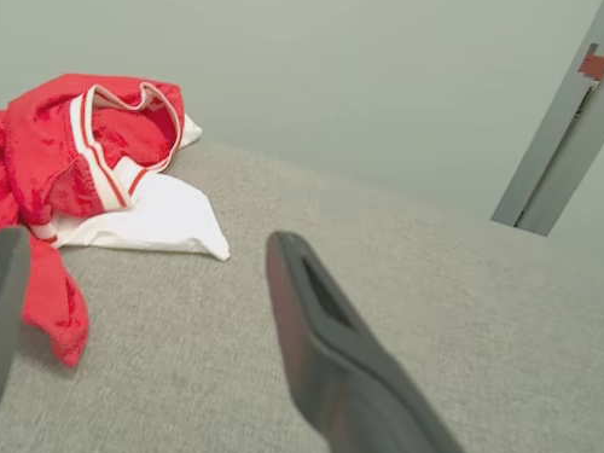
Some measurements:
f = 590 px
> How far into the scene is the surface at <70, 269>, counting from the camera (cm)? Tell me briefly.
About 32.1 centimetres.
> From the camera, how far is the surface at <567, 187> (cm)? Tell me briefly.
88.6 centimetres from the camera.
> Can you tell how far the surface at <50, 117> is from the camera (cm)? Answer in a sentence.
I'd say 37.5 centimetres.
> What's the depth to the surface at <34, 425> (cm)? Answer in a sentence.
It's about 23.3 centimetres away.
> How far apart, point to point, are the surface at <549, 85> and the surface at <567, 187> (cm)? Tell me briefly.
roughly 14.2 centimetres
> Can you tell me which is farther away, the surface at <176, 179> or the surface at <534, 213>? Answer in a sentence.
My answer is the surface at <534, 213>.
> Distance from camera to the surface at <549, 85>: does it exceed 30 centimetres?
Yes.
